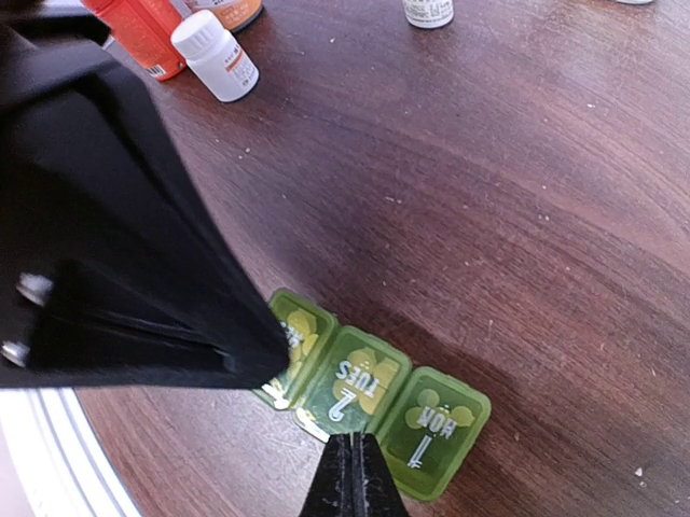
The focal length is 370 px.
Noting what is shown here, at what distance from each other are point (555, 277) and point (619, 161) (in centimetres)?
6.8

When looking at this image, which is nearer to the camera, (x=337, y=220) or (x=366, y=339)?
(x=366, y=339)

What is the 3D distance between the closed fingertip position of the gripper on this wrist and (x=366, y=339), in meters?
0.038

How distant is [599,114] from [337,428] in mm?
182

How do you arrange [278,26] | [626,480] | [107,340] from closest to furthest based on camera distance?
[107,340]
[626,480]
[278,26]

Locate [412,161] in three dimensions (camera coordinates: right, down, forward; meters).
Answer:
(0.029, -0.044, 0.163)

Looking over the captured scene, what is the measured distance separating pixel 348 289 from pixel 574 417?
0.344 feet

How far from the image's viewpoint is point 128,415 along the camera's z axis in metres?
0.165

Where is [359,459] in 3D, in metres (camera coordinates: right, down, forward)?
(0.002, 0.049, 0.079)

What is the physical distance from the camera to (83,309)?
0.070m

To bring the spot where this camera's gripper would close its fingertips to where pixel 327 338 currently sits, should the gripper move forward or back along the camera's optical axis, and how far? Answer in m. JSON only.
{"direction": "forward", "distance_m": 0.030}

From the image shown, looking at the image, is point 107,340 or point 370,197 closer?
point 107,340

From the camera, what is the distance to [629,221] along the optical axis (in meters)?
0.124

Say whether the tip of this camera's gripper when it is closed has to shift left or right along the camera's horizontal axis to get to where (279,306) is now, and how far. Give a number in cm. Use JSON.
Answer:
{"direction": "left", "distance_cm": 2.7}

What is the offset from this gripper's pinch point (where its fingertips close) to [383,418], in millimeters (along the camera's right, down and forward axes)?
(9, -3, 16)

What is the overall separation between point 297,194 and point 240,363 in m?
0.110

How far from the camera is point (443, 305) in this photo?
0.139 meters

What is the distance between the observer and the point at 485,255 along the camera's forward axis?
0.458 feet

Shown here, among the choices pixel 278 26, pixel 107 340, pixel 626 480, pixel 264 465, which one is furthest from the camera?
pixel 278 26

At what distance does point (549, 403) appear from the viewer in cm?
11.4

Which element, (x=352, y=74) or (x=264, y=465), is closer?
(x=264, y=465)

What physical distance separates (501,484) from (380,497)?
3.05 inches

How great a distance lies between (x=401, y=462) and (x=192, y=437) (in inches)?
4.20

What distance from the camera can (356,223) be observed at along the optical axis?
0.161 metres

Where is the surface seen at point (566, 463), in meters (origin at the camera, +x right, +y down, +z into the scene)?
(0.080, 0.077, 0.104)

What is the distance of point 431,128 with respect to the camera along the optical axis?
0.166 metres

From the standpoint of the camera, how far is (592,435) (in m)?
0.104
